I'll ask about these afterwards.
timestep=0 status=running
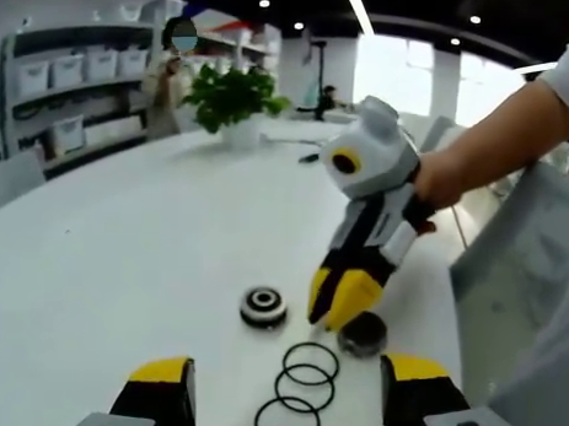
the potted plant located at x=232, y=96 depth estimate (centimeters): 75.9
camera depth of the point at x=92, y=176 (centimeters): 67.4
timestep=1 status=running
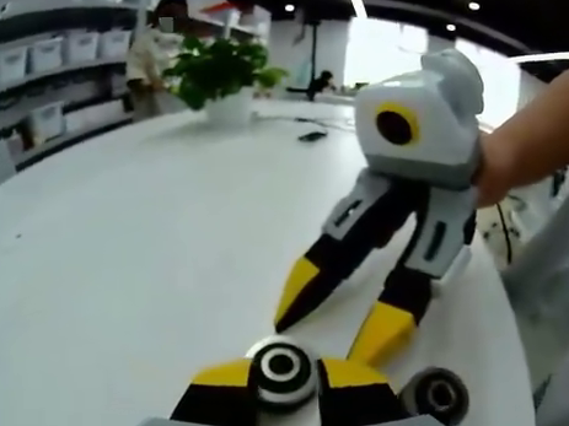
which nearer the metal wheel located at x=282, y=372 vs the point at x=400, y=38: metal wheel located at x=282, y=372
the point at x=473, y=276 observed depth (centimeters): 20.2
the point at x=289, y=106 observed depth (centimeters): 137.2
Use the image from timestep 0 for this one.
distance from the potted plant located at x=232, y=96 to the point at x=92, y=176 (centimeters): 51.9
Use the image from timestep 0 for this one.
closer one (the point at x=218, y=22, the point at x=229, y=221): point at x=229, y=221
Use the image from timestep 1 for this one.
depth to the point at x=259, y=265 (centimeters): 21.0
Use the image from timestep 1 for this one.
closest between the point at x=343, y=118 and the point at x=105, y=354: point at x=105, y=354
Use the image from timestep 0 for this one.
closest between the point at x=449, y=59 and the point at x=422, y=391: point at x=422, y=391
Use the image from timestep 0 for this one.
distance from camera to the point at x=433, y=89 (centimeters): 414.8
